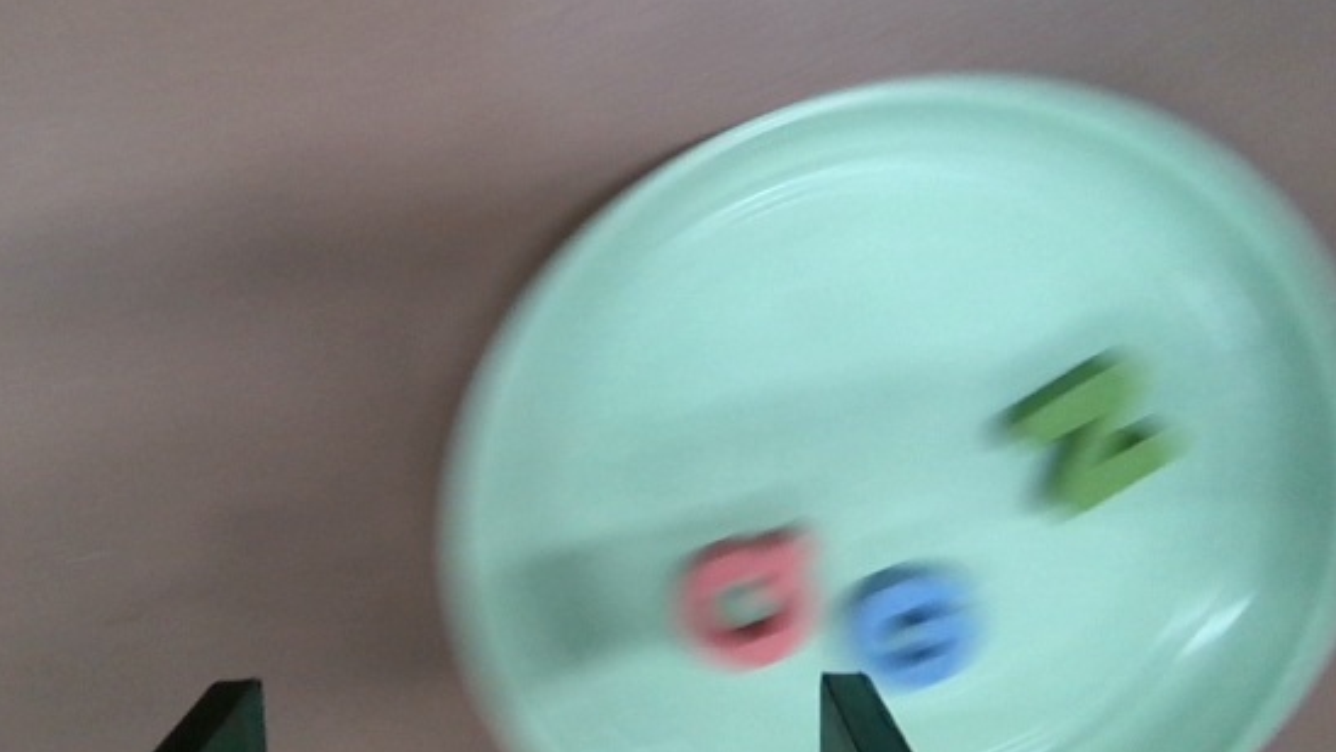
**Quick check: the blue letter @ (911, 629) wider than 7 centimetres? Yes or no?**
no

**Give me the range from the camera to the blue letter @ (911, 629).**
22.9 centimetres

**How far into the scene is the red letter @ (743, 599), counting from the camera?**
22.9 centimetres

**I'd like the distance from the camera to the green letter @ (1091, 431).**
21.5 centimetres

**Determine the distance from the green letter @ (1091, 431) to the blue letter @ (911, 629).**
6.3 centimetres

